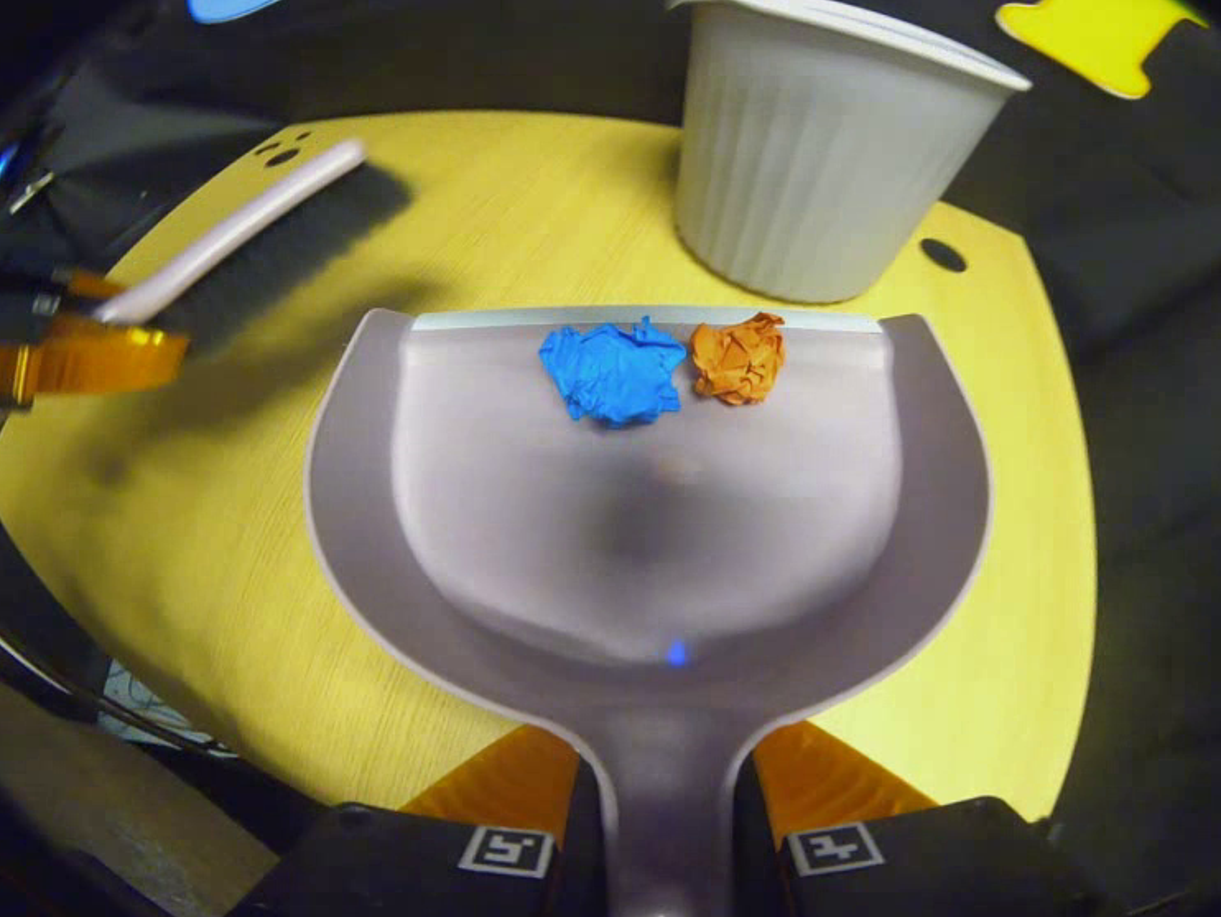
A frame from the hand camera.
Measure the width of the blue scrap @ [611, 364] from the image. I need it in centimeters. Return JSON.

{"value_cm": 4.1}

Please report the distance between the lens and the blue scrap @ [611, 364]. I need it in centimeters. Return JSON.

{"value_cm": 17.2}

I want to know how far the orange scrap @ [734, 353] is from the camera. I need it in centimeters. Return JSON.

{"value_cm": 17.3}

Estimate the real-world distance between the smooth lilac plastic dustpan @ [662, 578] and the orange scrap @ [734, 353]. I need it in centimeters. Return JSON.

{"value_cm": 8.8}

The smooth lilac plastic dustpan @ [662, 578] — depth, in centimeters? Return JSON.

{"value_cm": 16.7}

